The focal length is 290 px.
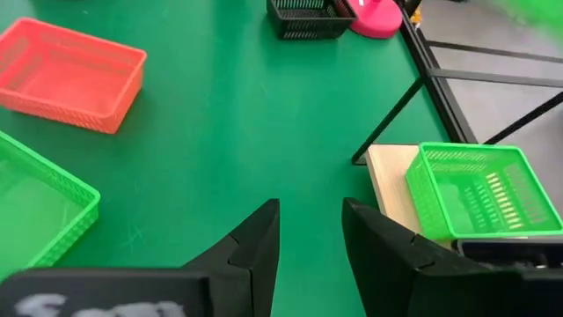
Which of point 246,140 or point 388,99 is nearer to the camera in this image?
point 246,140

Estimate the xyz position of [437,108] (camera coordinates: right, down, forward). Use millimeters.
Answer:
(283, -94, 514)

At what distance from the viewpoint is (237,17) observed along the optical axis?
524 mm

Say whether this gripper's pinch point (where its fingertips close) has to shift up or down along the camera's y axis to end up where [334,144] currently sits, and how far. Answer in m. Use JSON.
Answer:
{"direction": "up", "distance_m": 0.042}

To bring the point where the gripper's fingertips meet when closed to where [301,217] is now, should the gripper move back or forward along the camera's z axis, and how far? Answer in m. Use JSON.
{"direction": "forward", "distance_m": 0.250}

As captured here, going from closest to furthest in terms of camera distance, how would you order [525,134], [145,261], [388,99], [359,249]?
[359,249]
[145,261]
[388,99]
[525,134]

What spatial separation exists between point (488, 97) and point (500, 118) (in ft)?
0.576

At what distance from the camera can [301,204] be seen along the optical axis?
0.368 metres

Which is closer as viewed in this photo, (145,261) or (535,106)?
(145,261)

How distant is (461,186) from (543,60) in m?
2.835

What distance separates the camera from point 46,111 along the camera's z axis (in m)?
0.327

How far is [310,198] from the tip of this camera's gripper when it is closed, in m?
0.269

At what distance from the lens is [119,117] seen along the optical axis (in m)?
0.352

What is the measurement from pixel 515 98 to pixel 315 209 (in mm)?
2339

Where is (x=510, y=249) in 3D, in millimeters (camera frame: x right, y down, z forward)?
(239, 92, 295)

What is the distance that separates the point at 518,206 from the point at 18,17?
729 millimetres

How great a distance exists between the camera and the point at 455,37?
2.209 metres

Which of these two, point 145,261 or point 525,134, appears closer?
point 145,261

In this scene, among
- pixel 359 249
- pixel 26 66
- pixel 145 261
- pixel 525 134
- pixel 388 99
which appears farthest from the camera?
pixel 525 134

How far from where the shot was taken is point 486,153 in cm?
34.7

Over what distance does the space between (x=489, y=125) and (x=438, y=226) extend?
1925 mm

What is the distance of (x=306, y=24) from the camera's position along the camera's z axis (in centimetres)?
49.4

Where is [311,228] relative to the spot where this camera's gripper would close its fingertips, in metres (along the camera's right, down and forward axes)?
(0.027, 0.065, 0.245)

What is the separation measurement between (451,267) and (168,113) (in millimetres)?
396

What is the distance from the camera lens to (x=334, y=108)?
0.463 m

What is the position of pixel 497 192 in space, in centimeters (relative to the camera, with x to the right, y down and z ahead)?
(27.6, 4.0, 36.2)

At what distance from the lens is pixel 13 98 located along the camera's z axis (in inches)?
12.24
